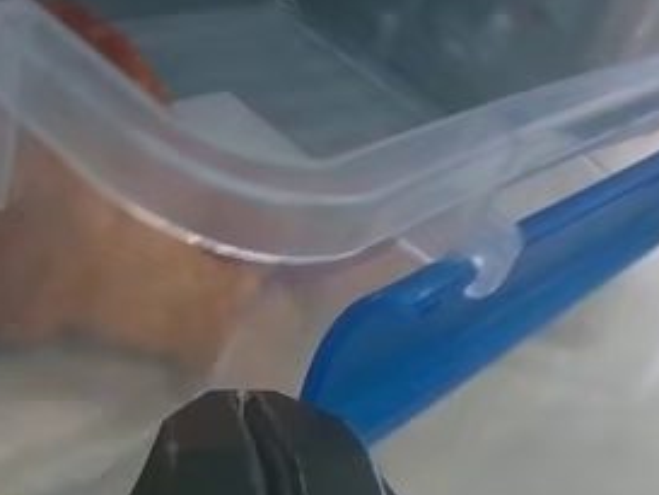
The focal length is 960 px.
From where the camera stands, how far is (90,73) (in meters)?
0.09

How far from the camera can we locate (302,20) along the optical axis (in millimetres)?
326

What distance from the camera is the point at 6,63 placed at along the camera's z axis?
0.285 feet

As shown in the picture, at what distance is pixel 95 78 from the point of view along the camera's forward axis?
0.09 m

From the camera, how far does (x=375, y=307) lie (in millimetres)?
109

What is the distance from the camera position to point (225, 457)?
73 mm

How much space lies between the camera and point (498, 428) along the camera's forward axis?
0.744ft

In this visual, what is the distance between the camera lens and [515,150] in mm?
128

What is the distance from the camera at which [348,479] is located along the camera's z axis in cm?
7.4
